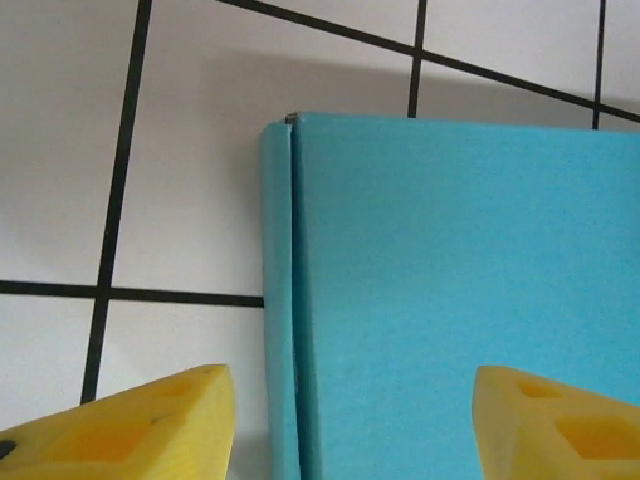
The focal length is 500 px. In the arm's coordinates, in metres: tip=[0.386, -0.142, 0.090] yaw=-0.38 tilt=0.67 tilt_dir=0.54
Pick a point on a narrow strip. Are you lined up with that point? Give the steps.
Narrow strip: at (277, 318)
Going straight down, the gripper lands at: (247, 322)
Error right in the image ~ 0.005 m
Error up in the image ~ 0.004 m
Image right, in the arm's axes = (cos(yaw), sin(yaw)) = (cos(-0.38), sin(-0.38)) = (0.929, -0.371)
Image up, in the arm's axes = (-sin(yaw), cos(yaw)) = (0.371, 0.929)
Move = error right * image right + error up * image up = 0.005 * (0.929, -0.371) + 0.004 * (0.371, 0.929) = (0.006, 0.002) m
Target = tip + move = (0.386, -0.142) + (0.006, 0.002) = (0.392, -0.140) m
Length of the move = sqrt(0.006**2 + 0.002**2) = 0.006 m
Lined up (within 0.02 m)? 0.006 < 0.02, so yes
